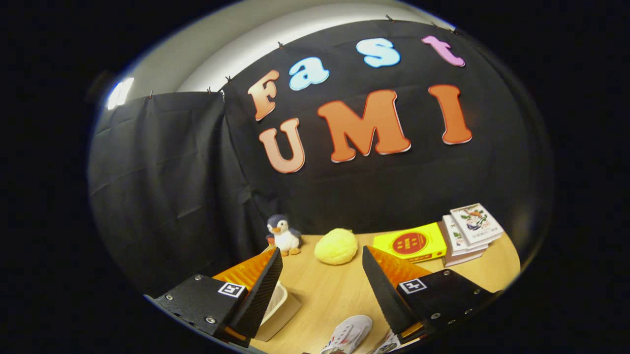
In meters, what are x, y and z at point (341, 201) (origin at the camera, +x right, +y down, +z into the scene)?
(0.106, 0.103, 0.799)

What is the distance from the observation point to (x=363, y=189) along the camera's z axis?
0.72 meters

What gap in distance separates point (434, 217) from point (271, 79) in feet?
3.99

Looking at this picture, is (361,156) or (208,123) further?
(208,123)

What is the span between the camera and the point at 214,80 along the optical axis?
1.02 meters

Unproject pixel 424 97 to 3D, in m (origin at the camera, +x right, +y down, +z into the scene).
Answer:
(0.428, -0.406, 0.470)

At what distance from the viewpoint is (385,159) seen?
641mm

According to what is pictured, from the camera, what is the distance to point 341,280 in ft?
1.45

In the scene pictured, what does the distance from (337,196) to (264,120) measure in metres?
0.66

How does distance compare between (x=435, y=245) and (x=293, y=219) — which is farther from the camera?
(x=293, y=219)

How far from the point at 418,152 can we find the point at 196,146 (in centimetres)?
125.7

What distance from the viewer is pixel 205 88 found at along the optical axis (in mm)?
1102

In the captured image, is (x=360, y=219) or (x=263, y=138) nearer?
(x=360, y=219)

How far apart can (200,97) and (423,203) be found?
1.68m

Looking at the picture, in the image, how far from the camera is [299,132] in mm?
781

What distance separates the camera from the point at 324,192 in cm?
83.1

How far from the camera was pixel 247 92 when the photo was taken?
2.791 feet

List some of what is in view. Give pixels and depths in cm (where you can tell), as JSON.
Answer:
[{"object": "storage box", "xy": [278, 307]}, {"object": "white shoe", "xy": [348, 334]}, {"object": "small plush penguin", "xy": [283, 234], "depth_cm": 67.4}, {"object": "wooden table", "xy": [334, 295], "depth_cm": 38.0}, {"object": "flat yellow box", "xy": [410, 243], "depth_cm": 45.6}]
